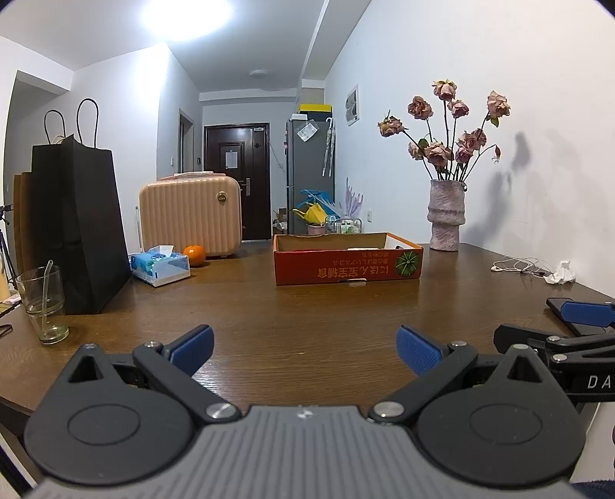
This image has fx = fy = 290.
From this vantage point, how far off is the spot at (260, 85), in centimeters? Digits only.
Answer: 414.2
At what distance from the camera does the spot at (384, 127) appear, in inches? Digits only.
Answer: 28.6
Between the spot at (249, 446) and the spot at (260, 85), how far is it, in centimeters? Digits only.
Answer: 506.7
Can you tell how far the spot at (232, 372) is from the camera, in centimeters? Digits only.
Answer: 29.8
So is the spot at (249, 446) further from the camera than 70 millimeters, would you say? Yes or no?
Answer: No.
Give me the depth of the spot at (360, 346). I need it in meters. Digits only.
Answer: 0.356
